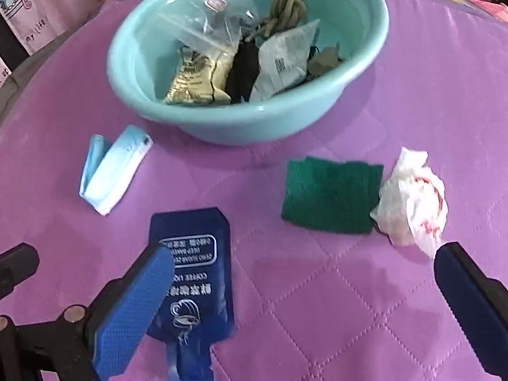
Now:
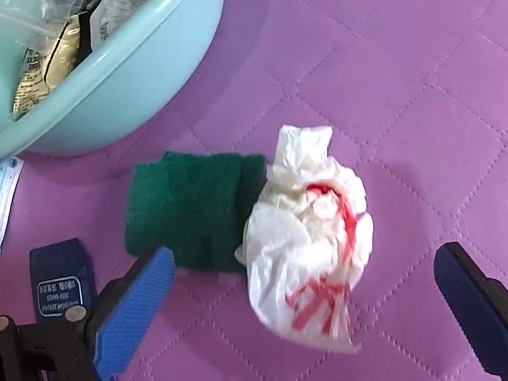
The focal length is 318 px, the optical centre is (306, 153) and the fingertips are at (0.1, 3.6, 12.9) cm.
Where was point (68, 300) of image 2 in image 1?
[199, 254]
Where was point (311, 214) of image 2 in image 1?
[422, 191]
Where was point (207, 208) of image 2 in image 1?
[345, 193]
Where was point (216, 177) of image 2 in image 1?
[352, 174]
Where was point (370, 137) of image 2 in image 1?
[440, 165]
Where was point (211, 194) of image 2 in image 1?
[349, 184]
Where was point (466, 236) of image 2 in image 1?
[493, 225]
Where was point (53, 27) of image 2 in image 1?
[220, 45]
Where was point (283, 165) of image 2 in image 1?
[403, 166]
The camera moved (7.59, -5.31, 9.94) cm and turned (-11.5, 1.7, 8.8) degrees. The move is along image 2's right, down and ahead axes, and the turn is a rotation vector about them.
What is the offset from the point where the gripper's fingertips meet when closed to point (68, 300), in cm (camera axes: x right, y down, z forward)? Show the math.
In image 1: (199, 254)
Lens distortion: too large to triangulate
Depth ≈ 15.3 cm
Right of the camera ≈ -16.1 cm
Down from the camera ≈ 10.0 cm
From the fingertips = (right, down, depth) - fingertips = (-16.1, 10.0, 15.3) - (0.1, 3.6, 12.9) = (-16.2, 6.4, 2.4) cm
If I closed now, would that point be between the fingertips? no
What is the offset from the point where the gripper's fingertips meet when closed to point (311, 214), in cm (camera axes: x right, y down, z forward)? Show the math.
In image 1: (422, 191)
Lens distortion: small
With the camera's turn undone = (422, 191) rotated by (11.5, -1.7, -8.8) degrees = (411, 110)
Shift in y = 110 - 214 = -104 px
Pixels from centre = 110 - 153 = -43 px
Depth = (focal length × move down - pixels from centre × move ahead) / shift = (318 × (-5.31) - (-43) × 9.94) / (-104) = (-1688.58 - (-427.42)) / (-104) = -1261.16 / (-104) = 12.1 cm
Right of the camera = (x - centre x) × depth / focal length = (311 - 306) × 12.1 / 318 = 0.2 cm
Down from the camera = (y - centre y) × depth / focal length = (214 - 153) × 12.1 / 318 = 2.3 cm
From the fingertips = (right, down, depth) - fingertips = (0.2, 2.3, 12.1) - (0.1, 3.6, 12.9) = (0.1, -1.3, -0.8) cm
If I closed now, would that point be between the fingertips? maybe
